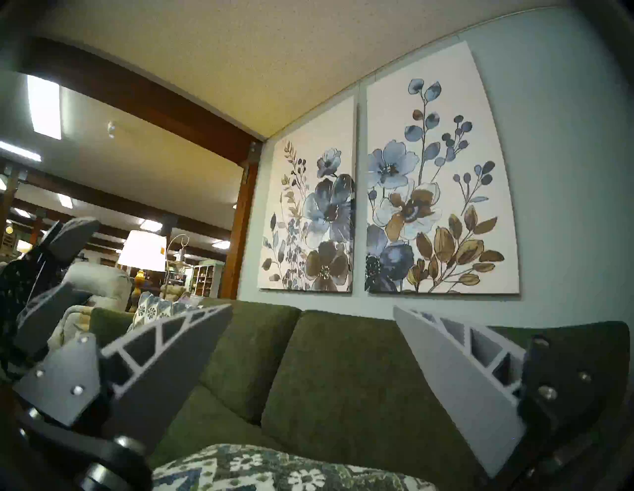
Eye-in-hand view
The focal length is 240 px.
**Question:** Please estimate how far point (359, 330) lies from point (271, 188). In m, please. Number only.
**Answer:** 1.43

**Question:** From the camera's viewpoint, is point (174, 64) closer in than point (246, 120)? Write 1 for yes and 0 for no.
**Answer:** 1

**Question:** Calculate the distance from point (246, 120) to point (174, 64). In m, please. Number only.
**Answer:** 0.71

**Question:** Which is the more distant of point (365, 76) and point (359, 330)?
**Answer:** point (365, 76)

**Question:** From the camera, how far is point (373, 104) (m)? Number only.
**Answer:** 1.32

